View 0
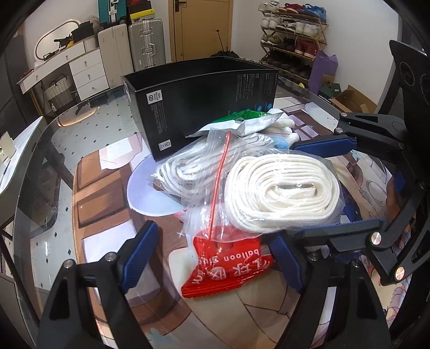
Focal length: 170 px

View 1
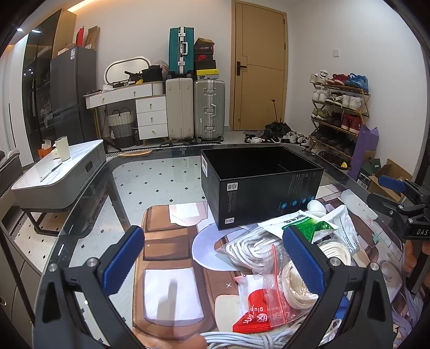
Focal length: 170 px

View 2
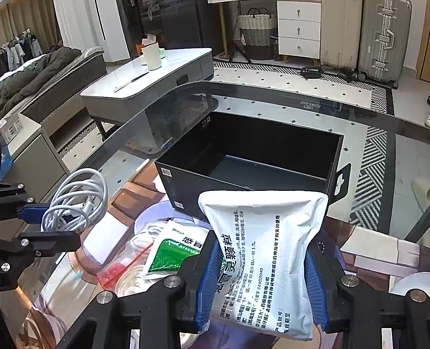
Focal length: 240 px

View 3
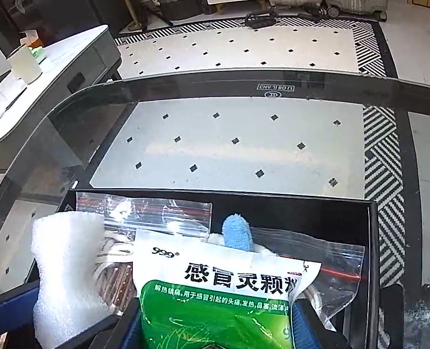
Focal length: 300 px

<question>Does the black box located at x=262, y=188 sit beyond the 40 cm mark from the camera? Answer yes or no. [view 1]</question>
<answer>No.</answer>
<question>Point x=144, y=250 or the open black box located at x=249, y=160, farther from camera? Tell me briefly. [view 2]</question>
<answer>The open black box located at x=249, y=160, by depth.</answer>
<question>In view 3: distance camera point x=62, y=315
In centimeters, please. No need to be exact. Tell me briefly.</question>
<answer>Approximately 11 cm.</answer>
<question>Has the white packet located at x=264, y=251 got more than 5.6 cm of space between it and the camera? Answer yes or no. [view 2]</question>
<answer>Yes.</answer>
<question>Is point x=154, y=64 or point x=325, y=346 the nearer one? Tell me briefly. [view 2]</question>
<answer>Point x=325, y=346 is closest.</answer>
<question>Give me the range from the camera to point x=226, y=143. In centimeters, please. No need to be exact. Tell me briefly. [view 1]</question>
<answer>Estimated at 186 cm.</answer>
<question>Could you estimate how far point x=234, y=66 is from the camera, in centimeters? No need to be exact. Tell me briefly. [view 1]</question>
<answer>190 cm or so.</answer>
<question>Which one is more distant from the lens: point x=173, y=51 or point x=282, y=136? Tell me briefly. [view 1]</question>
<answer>Point x=282, y=136, by depth.</answer>
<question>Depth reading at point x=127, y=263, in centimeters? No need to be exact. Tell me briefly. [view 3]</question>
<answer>13 cm, roughly.</answer>
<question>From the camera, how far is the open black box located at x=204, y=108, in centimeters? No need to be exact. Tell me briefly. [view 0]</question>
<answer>15 cm or so.</answer>
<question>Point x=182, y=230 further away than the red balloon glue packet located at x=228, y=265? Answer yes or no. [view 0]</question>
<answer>Yes.</answer>
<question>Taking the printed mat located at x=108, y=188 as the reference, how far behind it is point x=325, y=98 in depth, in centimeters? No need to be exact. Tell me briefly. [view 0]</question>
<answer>Something like 86 cm.</answer>
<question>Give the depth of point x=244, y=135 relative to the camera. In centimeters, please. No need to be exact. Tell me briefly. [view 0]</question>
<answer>It's about 14 cm away.</answer>
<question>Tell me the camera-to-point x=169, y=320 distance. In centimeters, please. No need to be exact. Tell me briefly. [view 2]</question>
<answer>6 cm from the camera.</answer>
